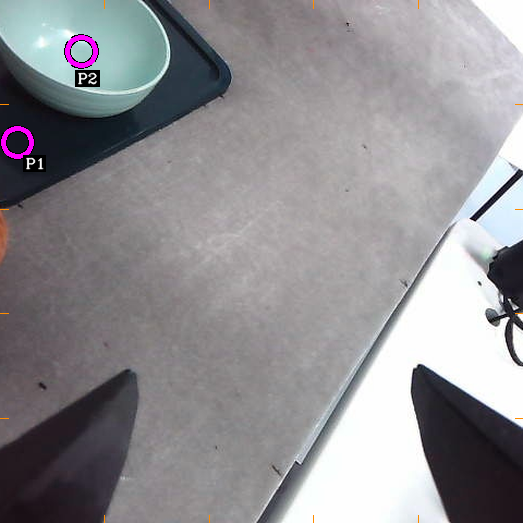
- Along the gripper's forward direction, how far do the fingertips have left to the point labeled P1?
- About 252 mm
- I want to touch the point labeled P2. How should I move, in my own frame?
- Left by 161 mm; up by 90 mm; forward by 337 mm
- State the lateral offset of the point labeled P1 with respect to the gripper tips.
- Left by 182 mm
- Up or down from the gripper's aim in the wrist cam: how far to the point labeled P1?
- Up by 28 mm
